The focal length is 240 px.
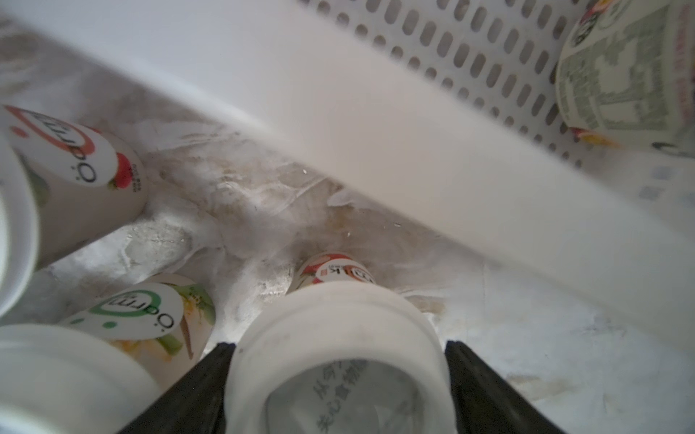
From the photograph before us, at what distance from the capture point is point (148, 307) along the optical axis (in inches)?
4.05

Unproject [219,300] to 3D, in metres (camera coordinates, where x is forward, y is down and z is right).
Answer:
(0.141, 0.045, -0.071)

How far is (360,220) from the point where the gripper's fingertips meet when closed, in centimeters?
6.5

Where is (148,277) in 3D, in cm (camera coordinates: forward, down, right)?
(13.5, 3.1, -10.8)

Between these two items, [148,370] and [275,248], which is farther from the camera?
[275,248]

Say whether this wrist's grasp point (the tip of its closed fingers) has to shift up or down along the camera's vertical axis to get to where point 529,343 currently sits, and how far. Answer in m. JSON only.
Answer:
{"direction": "down", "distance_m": 0.028}

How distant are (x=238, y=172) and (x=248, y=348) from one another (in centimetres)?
8.5

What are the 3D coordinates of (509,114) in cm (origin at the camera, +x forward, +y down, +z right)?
(12.4, -4.9, 8.6)

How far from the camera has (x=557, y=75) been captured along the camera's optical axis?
0.394 ft

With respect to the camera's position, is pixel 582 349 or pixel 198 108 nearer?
pixel 198 108

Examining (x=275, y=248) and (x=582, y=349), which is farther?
(x=582, y=349)

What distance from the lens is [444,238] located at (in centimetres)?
14.2

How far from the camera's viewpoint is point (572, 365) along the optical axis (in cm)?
16.7

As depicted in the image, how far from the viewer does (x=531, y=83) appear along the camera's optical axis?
0.122 meters

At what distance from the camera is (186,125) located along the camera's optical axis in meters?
0.121

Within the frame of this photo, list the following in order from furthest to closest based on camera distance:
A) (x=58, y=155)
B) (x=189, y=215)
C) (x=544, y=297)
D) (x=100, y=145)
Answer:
(x=544, y=297) → (x=189, y=215) → (x=100, y=145) → (x=58, y=155)

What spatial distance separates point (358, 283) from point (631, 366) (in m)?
0.234

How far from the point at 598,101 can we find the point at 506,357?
0.480 ft

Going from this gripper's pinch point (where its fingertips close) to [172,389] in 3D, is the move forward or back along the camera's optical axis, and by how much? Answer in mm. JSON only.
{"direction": "back", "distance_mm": 28}

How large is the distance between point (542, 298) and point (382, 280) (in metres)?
0.106

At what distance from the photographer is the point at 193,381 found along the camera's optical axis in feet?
0.233

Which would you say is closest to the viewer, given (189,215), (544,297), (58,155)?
(58,155)

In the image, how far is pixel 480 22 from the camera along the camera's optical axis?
0.376 feet

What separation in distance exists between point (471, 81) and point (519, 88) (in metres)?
0.026

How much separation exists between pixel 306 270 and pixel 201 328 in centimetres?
5.8

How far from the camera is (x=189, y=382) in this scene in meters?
0.070

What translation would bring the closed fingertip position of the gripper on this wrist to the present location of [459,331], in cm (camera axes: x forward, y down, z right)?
(6.1, 1.8, 7.4)
